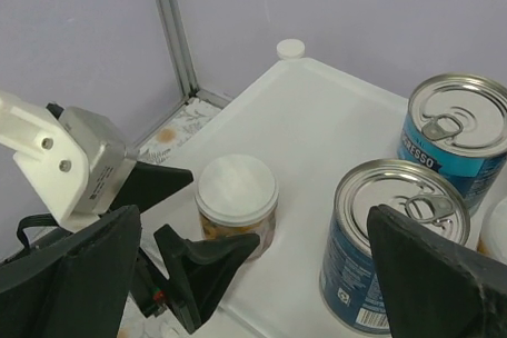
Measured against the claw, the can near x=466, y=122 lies right.
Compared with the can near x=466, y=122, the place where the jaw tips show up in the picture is lower.
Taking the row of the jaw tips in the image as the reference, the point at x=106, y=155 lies above it.
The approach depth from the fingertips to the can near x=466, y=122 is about 0.150 m.
